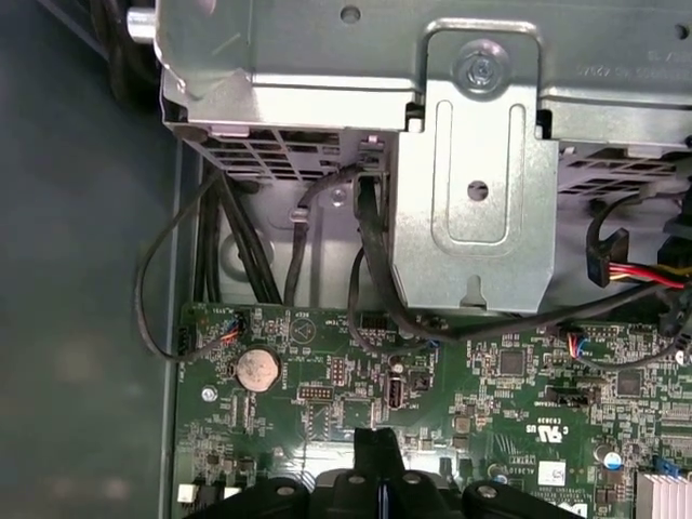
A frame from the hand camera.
deeper object, point [494, 77] vs point [207, 256] = Point [207, 256].
depth reading for point [348, 209] = 9 inches.
point [134, 184]/the coin battery at [256, 371] farther from lens = The coin battery at [256, 371].
